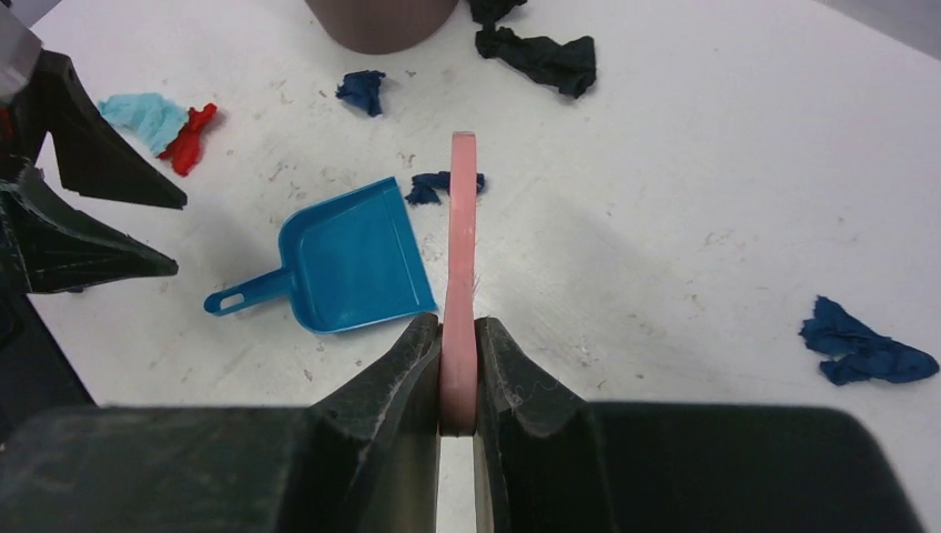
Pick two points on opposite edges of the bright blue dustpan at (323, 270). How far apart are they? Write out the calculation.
Real size ~ 18.7 cm
Edge pixels: (204, 307), (415, 242)
Size in the image = sqrt((415 - 204)**2 + (307 - 242)**2) = 221 px
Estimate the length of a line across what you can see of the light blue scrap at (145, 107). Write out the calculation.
Real size ~ 4.6 cm
Edge pixels: (130, 130), (156, 93)
Size in the image = sqrt((156 - 130)**2 + (130 - 93)**2) = 45 px
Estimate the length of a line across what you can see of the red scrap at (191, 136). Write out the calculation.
Real size ~ 7.4 cm
Edge pixels: (173, 166), (212, 105)
Size in the image = sqrt((212 - 173)**2 + (166 - 105)**2) = 72 px
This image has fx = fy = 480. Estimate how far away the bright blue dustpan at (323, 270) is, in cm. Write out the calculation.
Depth = focal length * real size / size in the image = 480 * 18.7 / 221 = 40.6 cm
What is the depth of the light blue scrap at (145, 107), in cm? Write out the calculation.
Depth = focal length * real size / size in the image = 480 * 4.6 / 45 = 49.1 cm
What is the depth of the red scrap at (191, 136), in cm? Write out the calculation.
Depth = focal length * real size / size in the image = 480 * 7.4 / 72 = 49.3 cm
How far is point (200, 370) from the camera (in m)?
0.42
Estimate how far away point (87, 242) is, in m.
0.29
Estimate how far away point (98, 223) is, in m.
0.28
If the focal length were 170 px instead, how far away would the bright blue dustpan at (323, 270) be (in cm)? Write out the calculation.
Depth = focal length * real size / size in the image = 170 * 18.7 / 221 = 14.4 cm
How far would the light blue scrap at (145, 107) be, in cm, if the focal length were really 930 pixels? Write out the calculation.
Depth = focal length * real size / size in the image = 930 * 4.6 / 45 = 95.1 cm
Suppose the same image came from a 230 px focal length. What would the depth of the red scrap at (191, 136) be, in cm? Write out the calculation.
Depth = focal length * real size / size in the image = 230 * 7.4 / 72 = 23.6 cm
